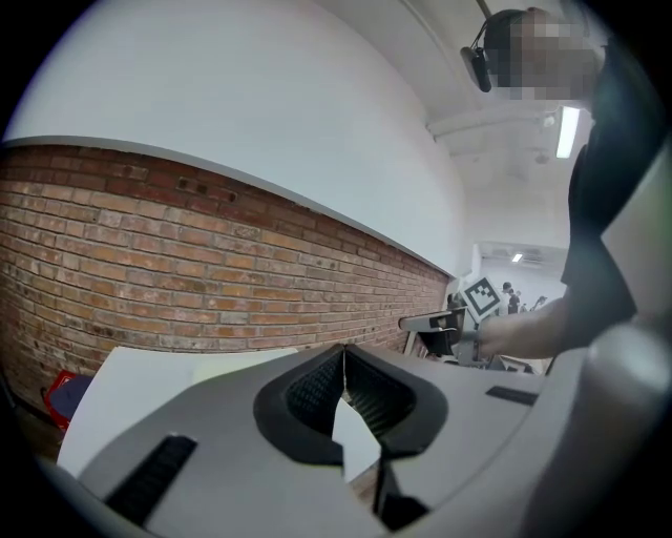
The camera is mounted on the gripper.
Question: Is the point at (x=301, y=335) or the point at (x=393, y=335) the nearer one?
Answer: The point at (x=301, y=335).

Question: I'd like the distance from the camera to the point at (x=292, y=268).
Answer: Around 71.7 centimetres.

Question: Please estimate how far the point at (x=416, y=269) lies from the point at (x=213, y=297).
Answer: Around 162.7 centimetres.

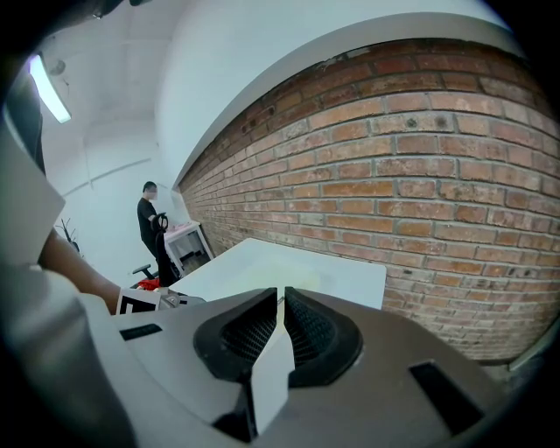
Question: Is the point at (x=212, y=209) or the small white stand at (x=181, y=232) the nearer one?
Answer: The point at (x=212, y=209).

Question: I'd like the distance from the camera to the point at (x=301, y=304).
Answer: Around 7.9 centimetres.

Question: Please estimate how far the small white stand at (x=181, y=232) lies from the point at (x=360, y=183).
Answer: Around 207.5 centimetres.

